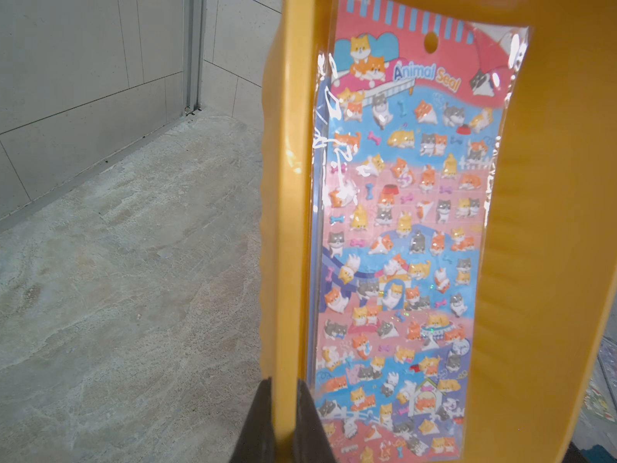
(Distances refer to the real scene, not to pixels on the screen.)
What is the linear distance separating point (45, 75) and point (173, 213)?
203mm

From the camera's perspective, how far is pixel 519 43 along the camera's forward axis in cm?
15.1

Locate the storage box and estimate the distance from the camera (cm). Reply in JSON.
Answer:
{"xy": [551, 241], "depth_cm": 15.9}

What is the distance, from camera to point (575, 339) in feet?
0.50

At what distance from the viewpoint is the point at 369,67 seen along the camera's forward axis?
13.0cm

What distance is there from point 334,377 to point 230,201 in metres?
0.29

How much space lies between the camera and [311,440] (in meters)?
0.06

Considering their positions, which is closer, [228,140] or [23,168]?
[23,168]

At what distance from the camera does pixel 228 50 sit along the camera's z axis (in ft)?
1.68

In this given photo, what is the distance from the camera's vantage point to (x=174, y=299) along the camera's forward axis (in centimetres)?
25.7

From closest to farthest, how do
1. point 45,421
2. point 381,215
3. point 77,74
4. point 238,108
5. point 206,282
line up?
point 381,215, point 45,421, point 206,282, point 77,74, point 238,108

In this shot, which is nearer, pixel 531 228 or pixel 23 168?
pixel 531 228

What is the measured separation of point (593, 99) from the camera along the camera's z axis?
0.14 m

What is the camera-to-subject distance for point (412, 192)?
150mm

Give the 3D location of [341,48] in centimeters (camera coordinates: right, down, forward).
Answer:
(1.4, -7.9, 12.4)

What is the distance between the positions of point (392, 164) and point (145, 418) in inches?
9.69

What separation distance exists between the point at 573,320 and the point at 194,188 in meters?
0.40

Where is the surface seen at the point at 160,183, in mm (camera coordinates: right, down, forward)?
(-212, -64, 355)
